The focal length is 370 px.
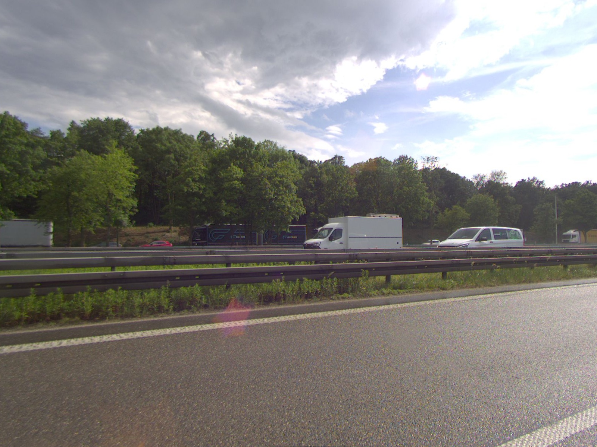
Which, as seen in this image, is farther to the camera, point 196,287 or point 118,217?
point 118,217

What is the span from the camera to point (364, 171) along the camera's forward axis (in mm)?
49307

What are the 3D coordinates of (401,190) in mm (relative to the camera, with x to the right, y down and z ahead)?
(12954, -4013, 45741)

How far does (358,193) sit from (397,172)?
583 cm

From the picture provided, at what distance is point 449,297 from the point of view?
25.4ft

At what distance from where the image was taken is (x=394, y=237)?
25081mm

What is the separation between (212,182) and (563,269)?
3202 cm

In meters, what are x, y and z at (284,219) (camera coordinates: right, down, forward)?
(-1.41, -0.39, 37.97)

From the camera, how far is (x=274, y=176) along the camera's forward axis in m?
37.8

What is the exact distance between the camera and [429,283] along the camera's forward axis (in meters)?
8.87

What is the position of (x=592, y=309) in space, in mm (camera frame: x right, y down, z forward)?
(5493, 1543, 6615)

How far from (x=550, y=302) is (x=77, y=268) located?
9.21 metres

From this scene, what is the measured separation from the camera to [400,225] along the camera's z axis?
83.3ft

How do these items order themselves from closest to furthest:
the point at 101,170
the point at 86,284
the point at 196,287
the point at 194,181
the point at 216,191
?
the point at 86,284
the point at 196,287
the point at 101,170
the point at 194,181
the point at 216,191

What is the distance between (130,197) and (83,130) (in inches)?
1649

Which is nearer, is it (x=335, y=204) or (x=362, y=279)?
(x=362, y=279)

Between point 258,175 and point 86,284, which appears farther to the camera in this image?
point 258,175

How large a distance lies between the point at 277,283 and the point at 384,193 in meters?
48.3

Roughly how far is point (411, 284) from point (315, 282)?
260 cm

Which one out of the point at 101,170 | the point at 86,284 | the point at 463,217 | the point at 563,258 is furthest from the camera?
the point at 463,217

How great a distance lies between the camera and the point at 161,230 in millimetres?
66486

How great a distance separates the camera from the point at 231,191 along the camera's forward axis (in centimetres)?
3651

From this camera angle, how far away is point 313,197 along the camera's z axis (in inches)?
2611
